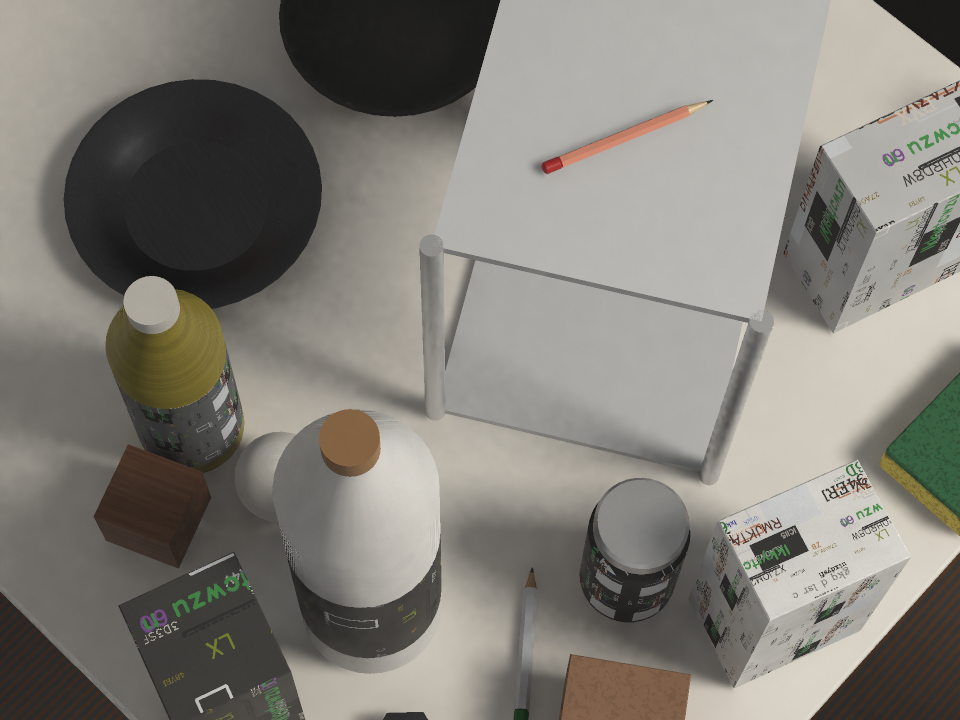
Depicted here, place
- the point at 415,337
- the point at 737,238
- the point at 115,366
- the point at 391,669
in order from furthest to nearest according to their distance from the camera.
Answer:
the point at 415,337 > the point at 391,669 > the point at 115,366 > the point at 737,238

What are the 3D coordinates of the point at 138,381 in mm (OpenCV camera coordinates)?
(-197, 12, 1247)

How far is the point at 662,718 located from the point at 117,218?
49.6 centimetres

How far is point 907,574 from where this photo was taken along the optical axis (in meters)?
1.363

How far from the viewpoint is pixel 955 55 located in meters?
1.814

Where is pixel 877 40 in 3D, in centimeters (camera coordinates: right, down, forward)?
(27.8, -22.3, 150.7)

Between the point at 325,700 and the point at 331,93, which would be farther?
the point at 331,93

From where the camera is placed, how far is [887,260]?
4.390ft

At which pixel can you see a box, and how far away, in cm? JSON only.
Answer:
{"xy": [796, 572], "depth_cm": 119.3}

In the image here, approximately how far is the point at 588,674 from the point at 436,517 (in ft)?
0.614

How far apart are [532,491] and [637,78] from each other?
1.001 ft

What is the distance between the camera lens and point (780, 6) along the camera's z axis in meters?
1.220

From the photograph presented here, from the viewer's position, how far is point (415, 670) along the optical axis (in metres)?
1.337

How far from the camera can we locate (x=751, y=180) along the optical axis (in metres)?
1.179

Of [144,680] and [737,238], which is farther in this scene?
[144,680]

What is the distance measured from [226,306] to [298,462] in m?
0.336

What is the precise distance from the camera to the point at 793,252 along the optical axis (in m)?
1.425

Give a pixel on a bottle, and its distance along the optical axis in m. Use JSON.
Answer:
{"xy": [362, 538], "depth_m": 1.106}

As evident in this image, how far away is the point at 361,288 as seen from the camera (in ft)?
4.699
